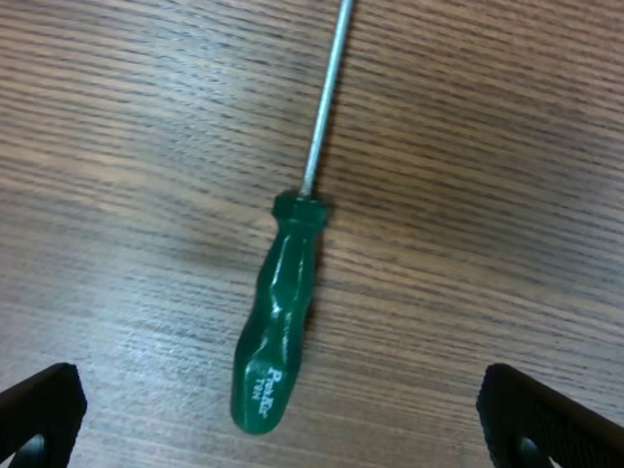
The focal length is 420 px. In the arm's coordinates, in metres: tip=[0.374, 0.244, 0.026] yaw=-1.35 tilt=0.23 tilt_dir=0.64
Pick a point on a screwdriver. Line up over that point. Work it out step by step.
Screwdriver: at (267, 355)
Spot straight below the gripper: (288, 340)
Error right in the image ≈ -0.006 m
Error up in the image ≈ -0.004 m
Image right, in the arm's axes = (cos(yaw), sin(yaw)) = (cos(-1.35), sin(-1.35)) = (0.219, -0.976)
Image up, in the arm's axes = (-sin(yaw), cos(yaw)) = (0.976, 0.219)
Move = error right × image right + error up × image up = -0.006 × (0.219, -0.976) + (-0.004) × (0.976, 0.219) = (-0.005, 0.005) m
Target = tip + move = (0.374, 0.244) + (-0.005, 0.005) = (0.369, 0.249) m
Length of the move = √((-0.005)² + 0.005²) = 0.007 m
Lined up before the move (within 0.02 m)? 0.007 < 0.02, so yes
